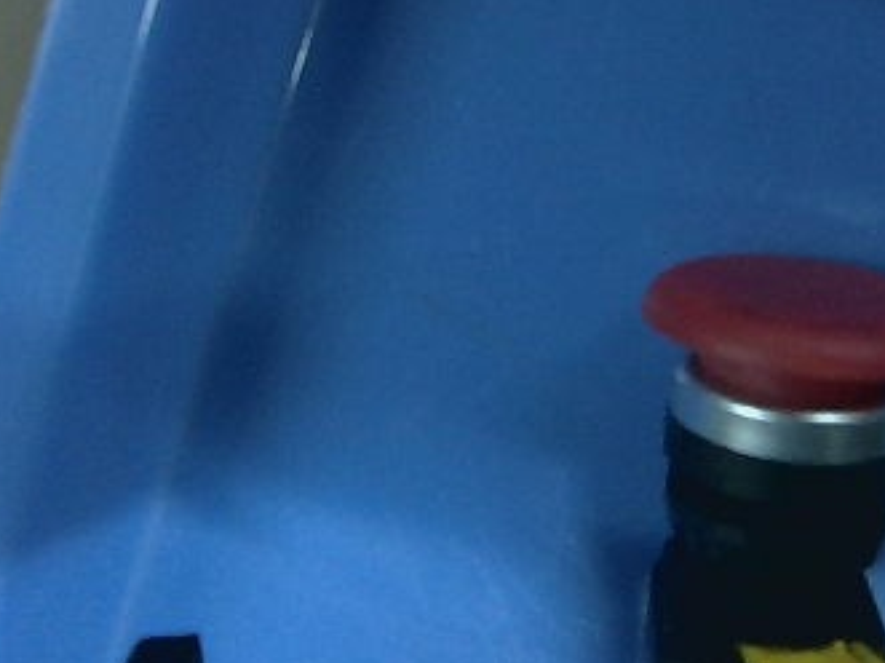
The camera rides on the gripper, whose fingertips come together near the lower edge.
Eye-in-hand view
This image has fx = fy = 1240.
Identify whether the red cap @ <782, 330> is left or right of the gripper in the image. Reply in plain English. Relative to the gripper, the red cap @ <782, 330> is on the right.
